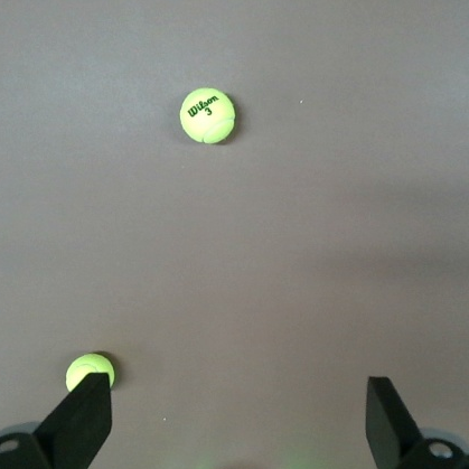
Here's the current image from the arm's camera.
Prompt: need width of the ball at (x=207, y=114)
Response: 6.6 cm

